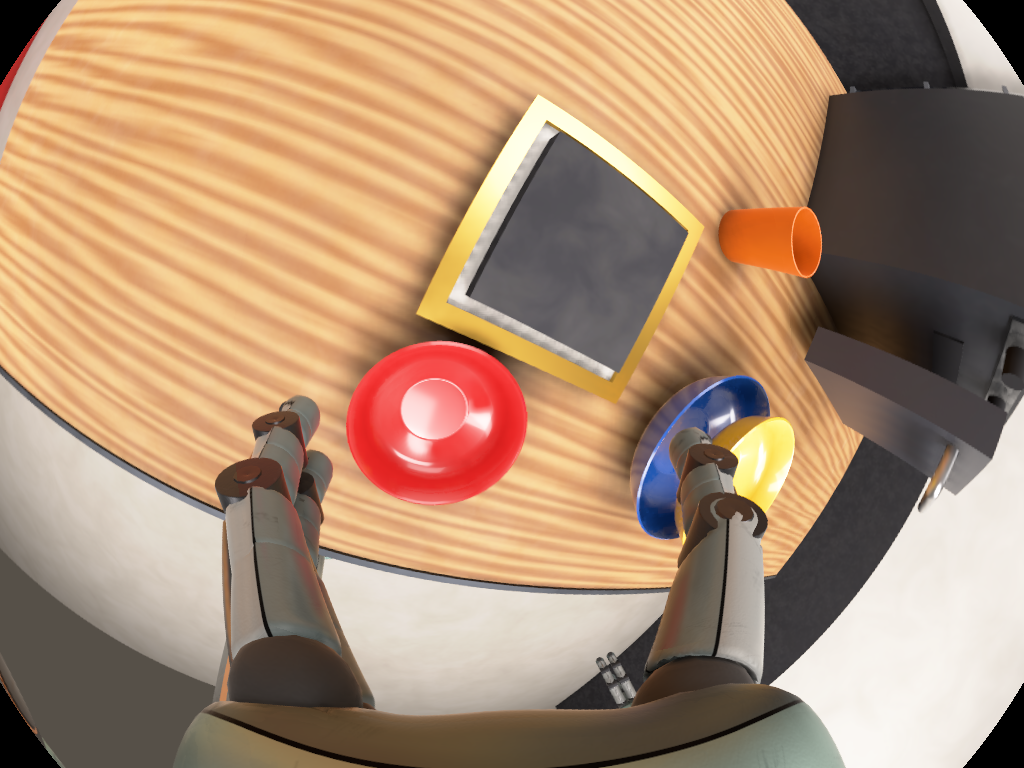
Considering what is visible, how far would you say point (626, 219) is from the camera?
0.23 m

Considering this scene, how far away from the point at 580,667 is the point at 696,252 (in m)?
3.30

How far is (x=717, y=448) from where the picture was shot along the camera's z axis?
0.11 m

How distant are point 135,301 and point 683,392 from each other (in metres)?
0.50

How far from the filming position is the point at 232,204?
183 millimetres

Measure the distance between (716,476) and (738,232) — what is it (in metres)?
0.30

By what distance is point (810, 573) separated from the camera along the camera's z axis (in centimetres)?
150.4

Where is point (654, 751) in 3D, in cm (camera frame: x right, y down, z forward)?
(1.3, 3.4, 1.8)

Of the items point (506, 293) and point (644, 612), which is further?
point (644, 612)

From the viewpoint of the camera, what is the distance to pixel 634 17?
199 millimetres

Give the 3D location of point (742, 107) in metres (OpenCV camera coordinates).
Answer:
(0.263, -0.316, 0.259)

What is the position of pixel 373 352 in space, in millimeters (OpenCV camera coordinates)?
(-105, -24, 256)

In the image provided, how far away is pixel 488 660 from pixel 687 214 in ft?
8.58

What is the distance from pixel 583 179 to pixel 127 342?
1.308 ft

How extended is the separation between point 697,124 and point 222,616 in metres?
2.60

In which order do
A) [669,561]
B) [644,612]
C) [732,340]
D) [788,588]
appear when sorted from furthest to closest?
[644,612]
[788,588]
[669,561]
[732,340]

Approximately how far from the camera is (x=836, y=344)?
30.7 cm

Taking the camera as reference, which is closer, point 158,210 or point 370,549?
point 158,210

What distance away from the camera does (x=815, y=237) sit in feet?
0.77

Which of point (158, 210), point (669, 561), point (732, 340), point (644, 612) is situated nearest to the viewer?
point (158, 210)

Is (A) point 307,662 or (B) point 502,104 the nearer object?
(A) point 307,662

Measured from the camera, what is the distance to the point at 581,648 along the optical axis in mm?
2178

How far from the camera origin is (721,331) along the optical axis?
348 mm
